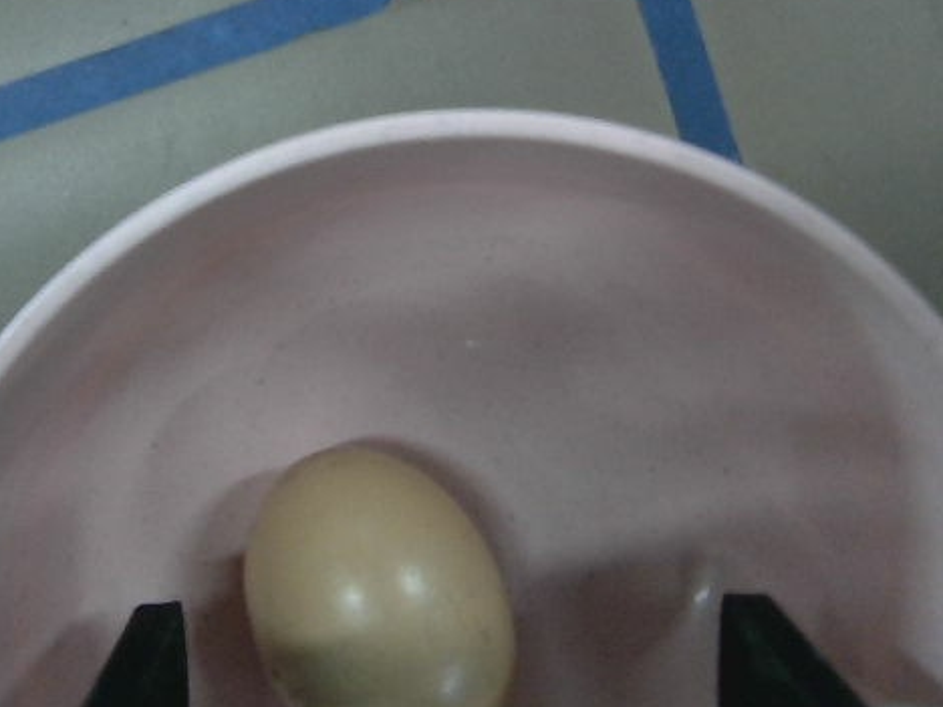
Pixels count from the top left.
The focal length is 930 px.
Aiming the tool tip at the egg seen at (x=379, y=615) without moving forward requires 0.5 inches left and 0.4 inches up.
